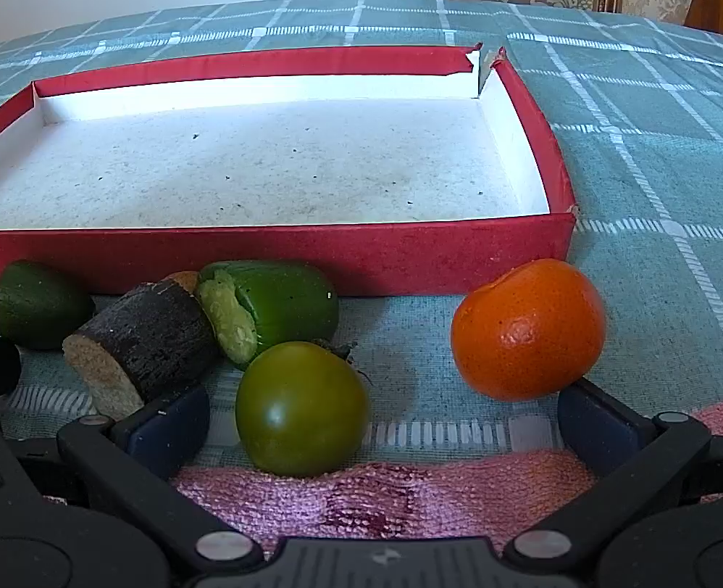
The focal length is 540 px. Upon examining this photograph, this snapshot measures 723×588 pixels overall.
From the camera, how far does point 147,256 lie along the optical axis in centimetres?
17.1

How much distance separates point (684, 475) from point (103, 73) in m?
0.368

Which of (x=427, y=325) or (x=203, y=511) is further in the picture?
(x=427, y=325)

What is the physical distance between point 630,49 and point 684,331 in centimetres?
38.5

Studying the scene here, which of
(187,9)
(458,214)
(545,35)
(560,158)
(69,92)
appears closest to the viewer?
(560,158)

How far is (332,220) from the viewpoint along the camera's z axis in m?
0.224

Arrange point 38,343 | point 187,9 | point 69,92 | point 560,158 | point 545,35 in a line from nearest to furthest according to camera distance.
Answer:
point 38,343, point 560,158, point 69,92, point 545,35, point 187,9

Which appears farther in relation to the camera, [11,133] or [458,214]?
[11,133]

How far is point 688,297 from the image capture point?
7.13 inches

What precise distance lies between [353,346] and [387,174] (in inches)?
4.27

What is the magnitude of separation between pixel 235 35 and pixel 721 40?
0.577 meters

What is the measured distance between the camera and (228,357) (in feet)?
0.512

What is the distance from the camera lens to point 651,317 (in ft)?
0.573

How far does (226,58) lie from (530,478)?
0.293 meters

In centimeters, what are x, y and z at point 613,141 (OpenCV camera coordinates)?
(14.5, -8.6, 27.9)

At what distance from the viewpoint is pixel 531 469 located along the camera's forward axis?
0.123m

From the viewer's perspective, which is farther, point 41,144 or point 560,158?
point 41,144

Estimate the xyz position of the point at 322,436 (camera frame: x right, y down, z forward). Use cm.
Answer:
(-0.9, 3.3, 12.3)

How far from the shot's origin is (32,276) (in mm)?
163

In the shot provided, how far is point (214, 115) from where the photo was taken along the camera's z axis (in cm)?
30.6

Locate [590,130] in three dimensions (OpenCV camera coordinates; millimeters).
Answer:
(135, -96, 290)

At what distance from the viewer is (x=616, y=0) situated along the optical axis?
31.70 inches

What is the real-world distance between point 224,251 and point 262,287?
31 mm
